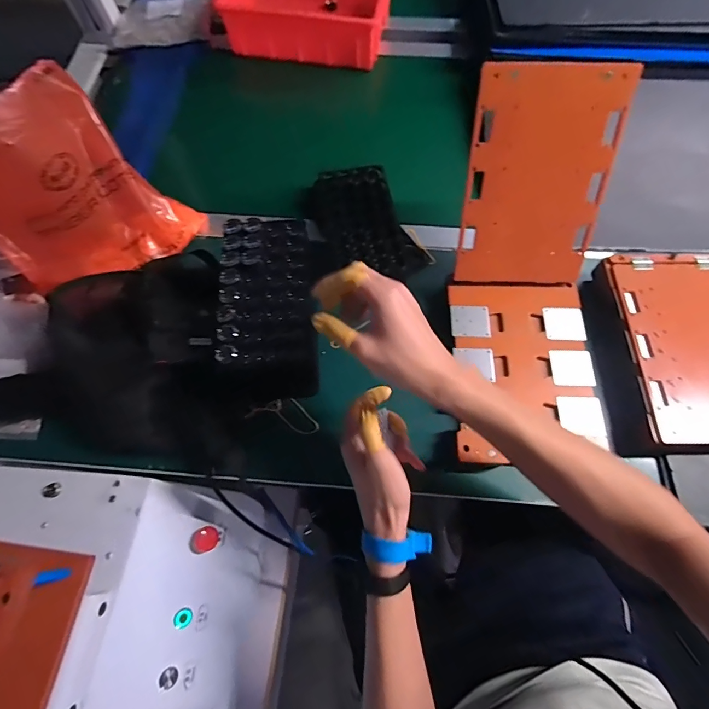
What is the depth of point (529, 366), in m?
0.501
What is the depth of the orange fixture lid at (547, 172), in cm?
48.2
